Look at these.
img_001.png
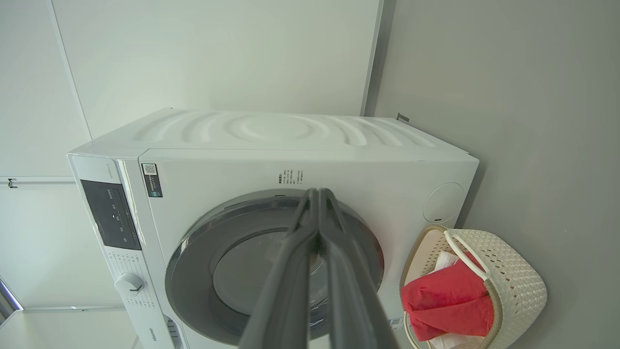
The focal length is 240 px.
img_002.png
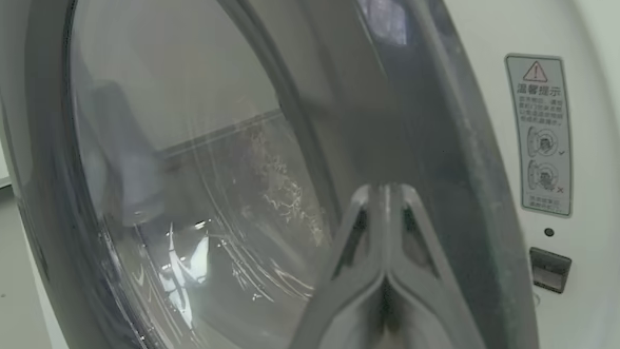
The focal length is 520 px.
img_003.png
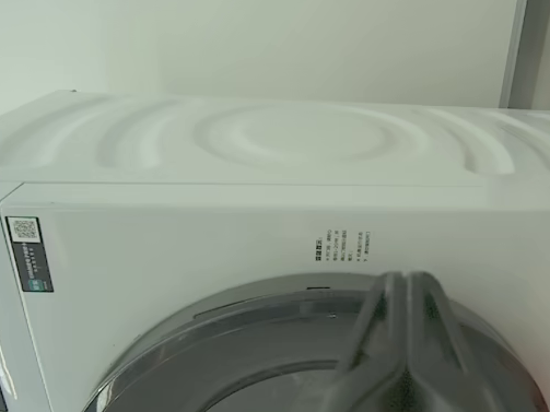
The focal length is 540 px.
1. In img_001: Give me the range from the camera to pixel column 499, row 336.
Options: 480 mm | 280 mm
280 mm
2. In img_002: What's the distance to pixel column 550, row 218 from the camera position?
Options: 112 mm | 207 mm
207 mm
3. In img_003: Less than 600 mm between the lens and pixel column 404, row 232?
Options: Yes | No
Yes
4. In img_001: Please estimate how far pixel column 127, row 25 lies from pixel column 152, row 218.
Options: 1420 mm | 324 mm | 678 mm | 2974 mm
678 mm
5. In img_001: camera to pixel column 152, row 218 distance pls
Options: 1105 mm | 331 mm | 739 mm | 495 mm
331 mm
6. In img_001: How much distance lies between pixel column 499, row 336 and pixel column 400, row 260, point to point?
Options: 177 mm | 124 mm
177 mm
